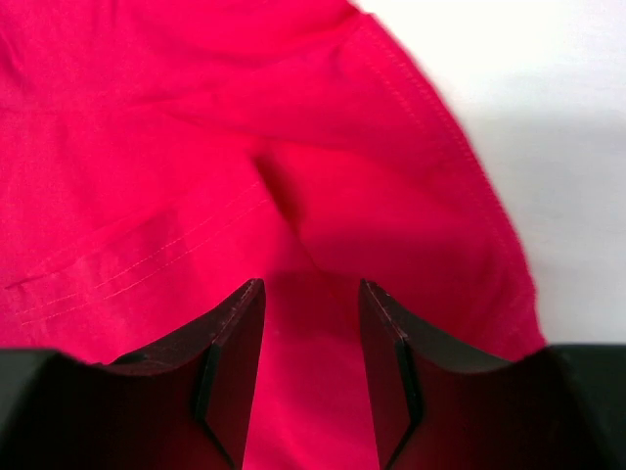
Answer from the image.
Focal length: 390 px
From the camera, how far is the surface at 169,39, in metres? 0.168 metres
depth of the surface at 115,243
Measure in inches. 7.5 inches
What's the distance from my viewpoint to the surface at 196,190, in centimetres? 17.7 centimetres
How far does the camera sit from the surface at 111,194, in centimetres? 18.7 centimetres
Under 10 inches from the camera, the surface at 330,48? yes
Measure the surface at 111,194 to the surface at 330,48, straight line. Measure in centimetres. 12.3 centimetres
